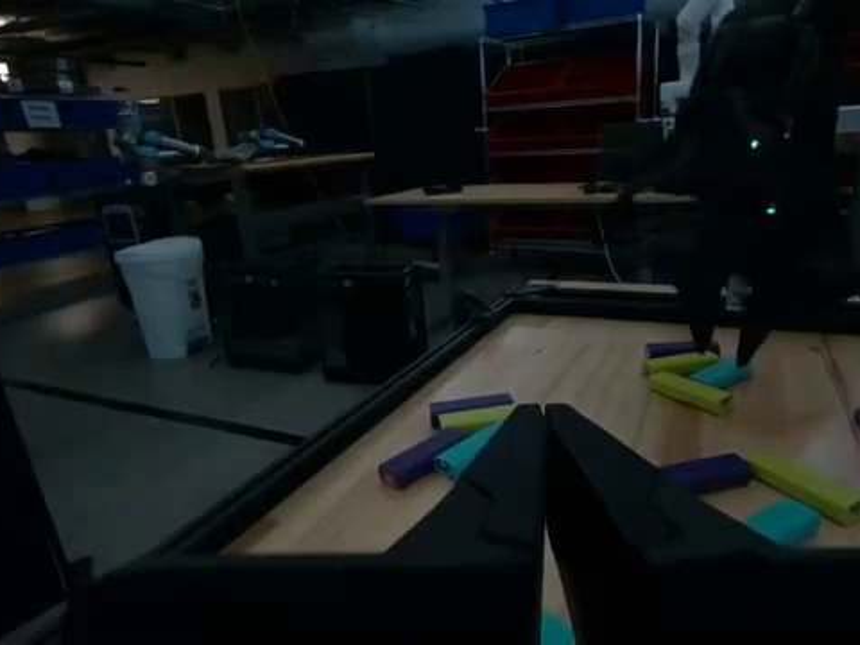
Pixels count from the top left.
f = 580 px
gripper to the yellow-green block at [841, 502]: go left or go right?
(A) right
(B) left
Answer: (A) right
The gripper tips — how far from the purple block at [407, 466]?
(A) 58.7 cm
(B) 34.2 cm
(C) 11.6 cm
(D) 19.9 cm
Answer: (B) 34.2 cm
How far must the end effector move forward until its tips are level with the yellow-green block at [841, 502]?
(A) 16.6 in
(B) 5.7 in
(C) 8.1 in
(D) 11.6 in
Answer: (C) 8.1 in
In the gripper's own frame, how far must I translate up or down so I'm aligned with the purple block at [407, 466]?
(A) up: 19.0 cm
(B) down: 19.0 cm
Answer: (B) down: 19.0 cm
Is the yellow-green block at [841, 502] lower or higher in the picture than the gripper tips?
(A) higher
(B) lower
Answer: (B) lower
